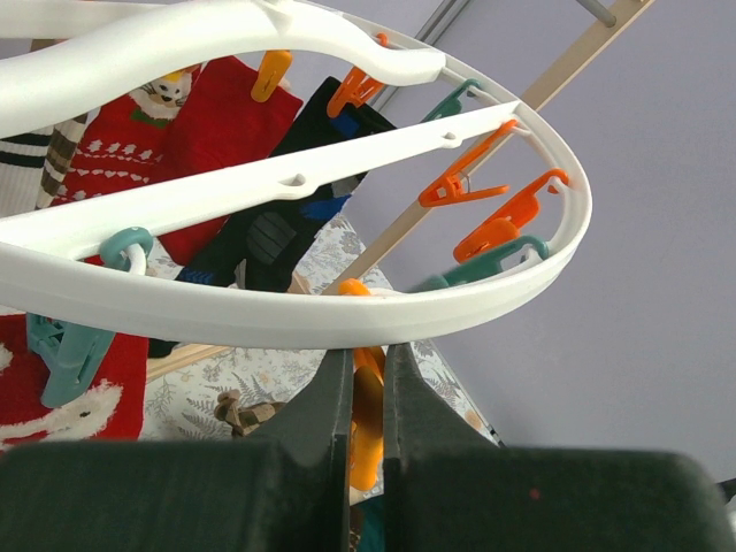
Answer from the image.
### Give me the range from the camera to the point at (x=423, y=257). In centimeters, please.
97.8 centimeters

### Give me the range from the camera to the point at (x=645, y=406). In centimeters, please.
78.0 centimeters

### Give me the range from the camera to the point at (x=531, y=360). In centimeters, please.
88.4 centimeters

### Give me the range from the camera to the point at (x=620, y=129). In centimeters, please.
72.4 centimeters

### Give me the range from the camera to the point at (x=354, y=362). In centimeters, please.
12.1 centimeters

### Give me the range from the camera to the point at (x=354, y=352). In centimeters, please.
12.5 centimeters

